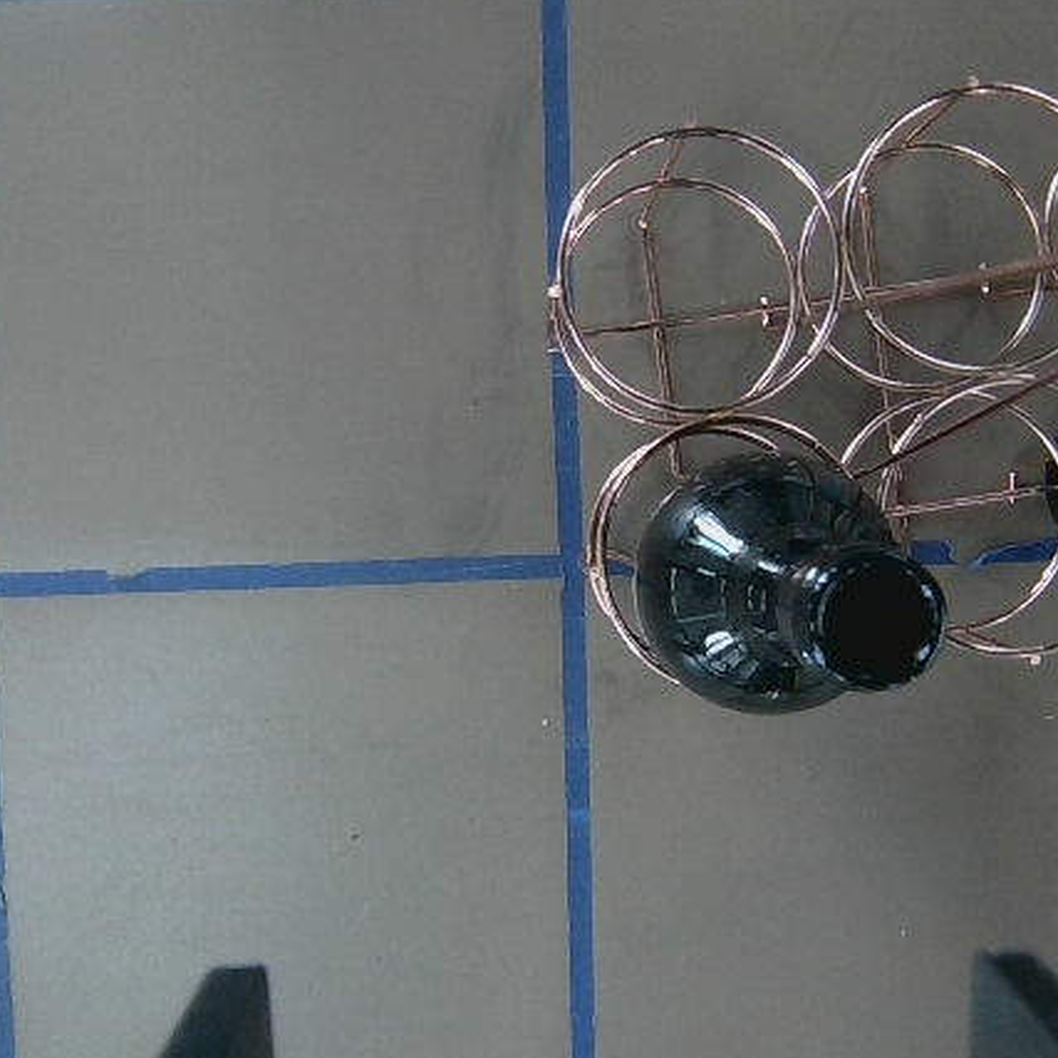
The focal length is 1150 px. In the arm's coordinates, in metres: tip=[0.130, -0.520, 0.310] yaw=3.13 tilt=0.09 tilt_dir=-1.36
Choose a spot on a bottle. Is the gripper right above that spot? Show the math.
Bottle: pixel (779, 595)
Where the gripper would land: (576, 694)
Gap right in the image ~ 0.040 m
Gap up in the image ~ 0.049 m
Image right, in the arm's axes = (cos(yaw), sin(yaw)) = (cos(3.13), sin(3.13)) = (-1.000, 0.012)
Image up, in the arm's axes = (-sin(yaw), cos(yaw)) = (-0.012, -1.000)
Move = gap right * image right + gap up * image up = 0.040 * (-1.000, 0.012) + 0.049 * (-0.012, -1.000) = (-0.041, -0.049) m
Goal = tip + move = (0.130, -0.520) + (-0.041, -0.049) = (0.089, -0.569) m
Distance to move = sqrt((-0.041)**2 + (-0.049)**2) = 0.064 m
Lined up (within 0.02 m)? 0.064 >= 0.02, so no
